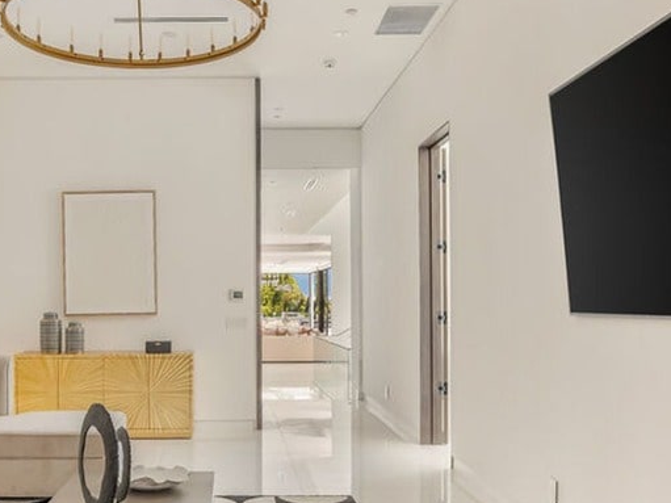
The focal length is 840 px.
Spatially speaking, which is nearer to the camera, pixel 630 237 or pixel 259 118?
pixel 630 237

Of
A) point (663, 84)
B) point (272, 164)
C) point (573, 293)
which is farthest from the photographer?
point (272, 164)

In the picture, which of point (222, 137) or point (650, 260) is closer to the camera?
point (650, 260)

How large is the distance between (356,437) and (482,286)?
8.71 feet

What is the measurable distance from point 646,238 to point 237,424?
5009 mm

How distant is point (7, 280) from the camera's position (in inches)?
283

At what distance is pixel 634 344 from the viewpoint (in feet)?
10.9

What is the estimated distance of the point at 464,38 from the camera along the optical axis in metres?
5.56

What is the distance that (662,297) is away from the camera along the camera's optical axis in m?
3.04

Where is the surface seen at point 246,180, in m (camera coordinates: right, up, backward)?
(-0.82, 0.63, -7.53)

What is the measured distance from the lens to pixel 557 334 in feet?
13.4

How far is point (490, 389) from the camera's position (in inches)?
202

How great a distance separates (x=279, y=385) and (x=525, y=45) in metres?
9.02

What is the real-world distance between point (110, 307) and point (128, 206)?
3.01ft

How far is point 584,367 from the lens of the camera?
377 centimetres

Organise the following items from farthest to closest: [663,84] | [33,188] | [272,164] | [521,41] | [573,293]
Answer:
1. [272,164]
2. [33,188]
3. [521,41]
4. [573,293]
5. [663,84]

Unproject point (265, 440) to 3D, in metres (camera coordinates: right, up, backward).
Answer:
(-0.60, -1.62, -7.04)

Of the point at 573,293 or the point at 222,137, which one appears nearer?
the point at 573,293

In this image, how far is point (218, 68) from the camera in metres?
7.22

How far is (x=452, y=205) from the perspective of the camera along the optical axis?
5.86m

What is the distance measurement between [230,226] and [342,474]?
8.89ft

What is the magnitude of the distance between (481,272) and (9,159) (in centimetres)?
440

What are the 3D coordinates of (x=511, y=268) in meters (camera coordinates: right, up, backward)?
(0.94, -0.10, -4.74)
